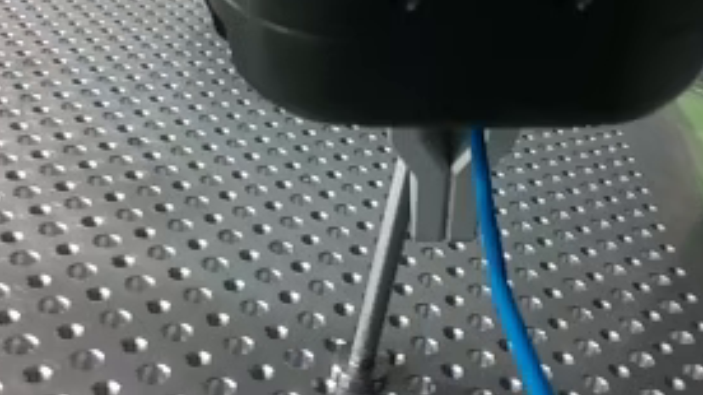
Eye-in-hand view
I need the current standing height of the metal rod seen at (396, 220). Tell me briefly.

Its top is 0.072 m up.

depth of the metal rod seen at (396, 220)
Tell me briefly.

It's about 0.218 m away.

